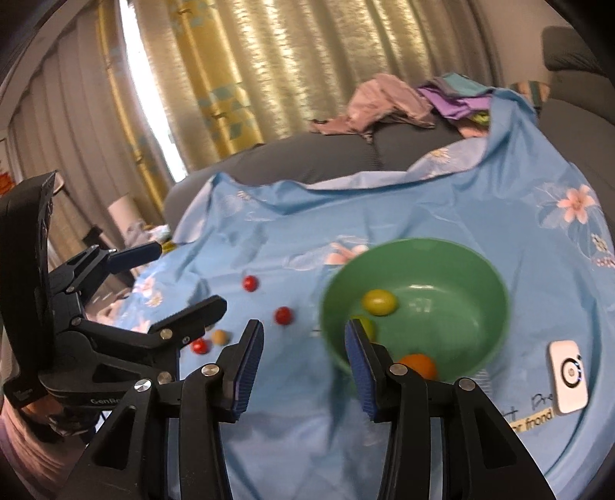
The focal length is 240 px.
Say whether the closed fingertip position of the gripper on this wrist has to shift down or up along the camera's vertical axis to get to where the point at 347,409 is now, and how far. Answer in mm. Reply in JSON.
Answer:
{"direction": "down", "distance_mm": 111}

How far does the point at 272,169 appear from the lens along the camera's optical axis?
65.0 centimetres

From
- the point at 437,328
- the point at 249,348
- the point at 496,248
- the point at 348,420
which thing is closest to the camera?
the point at 249,348

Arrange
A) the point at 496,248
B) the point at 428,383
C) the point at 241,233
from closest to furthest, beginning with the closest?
the point at 428,383 < the point at 496,248 < the point at 241,233

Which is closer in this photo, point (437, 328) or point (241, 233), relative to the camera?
point (437, 328)

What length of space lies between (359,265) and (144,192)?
1.41 meters

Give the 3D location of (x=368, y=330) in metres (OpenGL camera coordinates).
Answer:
(0.073, -0.078, -0.264)

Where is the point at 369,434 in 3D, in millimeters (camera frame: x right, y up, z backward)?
(61, -165, -180)

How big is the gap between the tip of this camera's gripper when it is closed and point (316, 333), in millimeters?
163

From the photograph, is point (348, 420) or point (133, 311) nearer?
point (348, 420)

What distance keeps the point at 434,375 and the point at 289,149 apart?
66.9cm

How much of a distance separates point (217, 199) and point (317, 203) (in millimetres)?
309

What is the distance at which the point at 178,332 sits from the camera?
4.46 inches

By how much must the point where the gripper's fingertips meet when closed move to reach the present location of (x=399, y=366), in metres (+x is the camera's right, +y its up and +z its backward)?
(0.034, -0.001, 0.052)

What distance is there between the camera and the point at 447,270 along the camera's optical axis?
0.27 metres

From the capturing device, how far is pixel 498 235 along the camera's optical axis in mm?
346

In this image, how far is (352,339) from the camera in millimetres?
102

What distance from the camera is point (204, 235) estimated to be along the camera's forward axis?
0.67 m

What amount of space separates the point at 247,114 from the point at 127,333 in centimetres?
115.4

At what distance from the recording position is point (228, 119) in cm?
92.2

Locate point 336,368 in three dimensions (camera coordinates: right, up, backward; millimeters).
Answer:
(32, -110, -231)

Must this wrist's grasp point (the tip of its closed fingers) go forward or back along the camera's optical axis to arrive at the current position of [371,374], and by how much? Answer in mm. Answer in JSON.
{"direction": "back", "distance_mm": 53}

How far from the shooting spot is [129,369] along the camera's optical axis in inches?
3.20

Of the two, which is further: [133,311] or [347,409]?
[133,311]

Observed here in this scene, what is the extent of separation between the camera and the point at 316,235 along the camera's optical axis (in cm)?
51.9

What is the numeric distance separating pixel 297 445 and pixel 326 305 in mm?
156

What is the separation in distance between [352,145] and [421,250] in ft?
1.49
